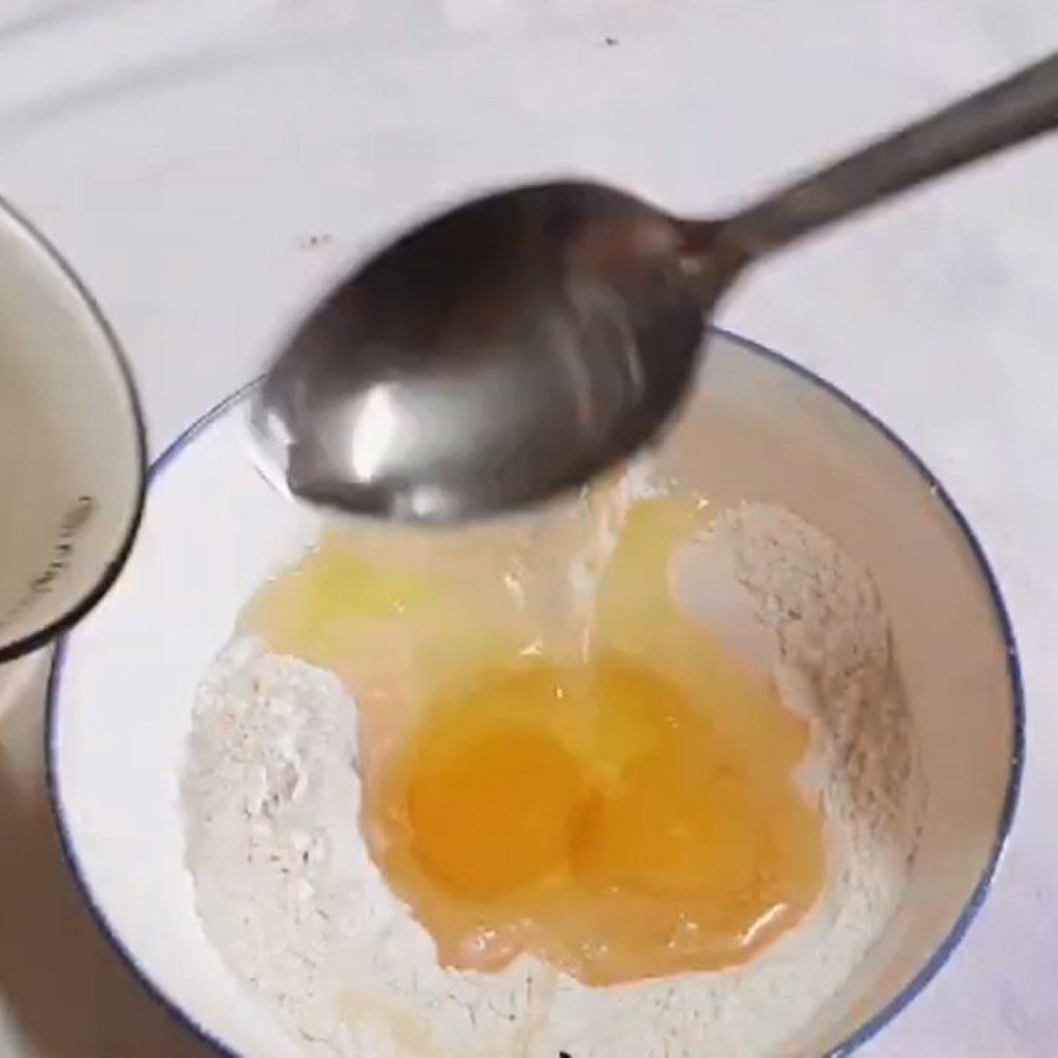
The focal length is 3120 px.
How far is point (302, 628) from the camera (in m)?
0.595
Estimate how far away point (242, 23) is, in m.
0.675
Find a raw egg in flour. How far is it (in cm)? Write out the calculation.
Pixel: (557, 746)
Edge pixels: (319, 548), (787, 929)
Size in the image = √((787 - 319)² + (929 - 548)²) = 603 px
Actual size ≈ 11.5 cm
Depth = focal length × actual size / size in the image = 3120 × 11.5 / 603 = 59.5 cm
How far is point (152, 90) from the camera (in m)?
0.664
